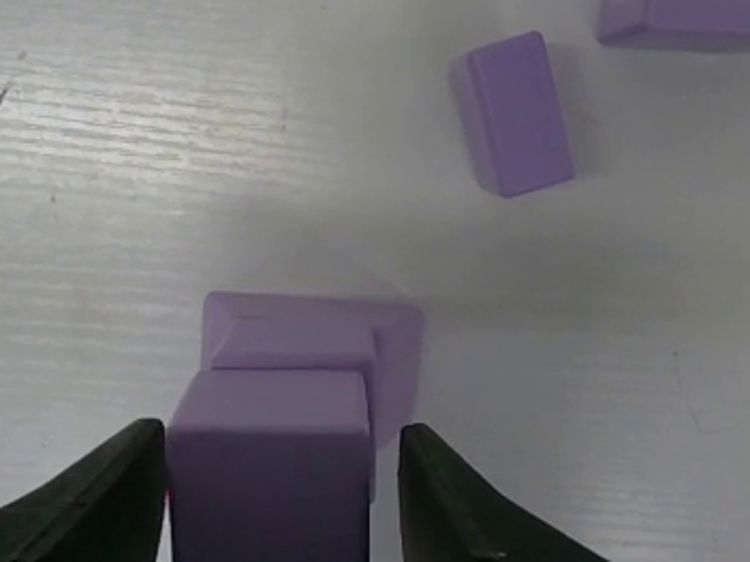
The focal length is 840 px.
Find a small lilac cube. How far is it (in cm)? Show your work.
Pixel: (503, 80)
Opposite edges: (493, 44), (531, 191)
Apparent size = sqrt((531 - 493)^2 + (191 - 44)^2) = 152 px
Physical size ≈ 2.9 cm
Depth = focal length * physical size / apparent size = 840 * 2.9 / 152 = 16.0 cm
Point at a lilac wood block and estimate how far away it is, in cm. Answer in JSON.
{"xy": [394, 321], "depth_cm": 19.8}
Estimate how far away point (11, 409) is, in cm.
21.1
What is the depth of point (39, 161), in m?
0.20
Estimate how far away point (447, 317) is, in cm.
20.2
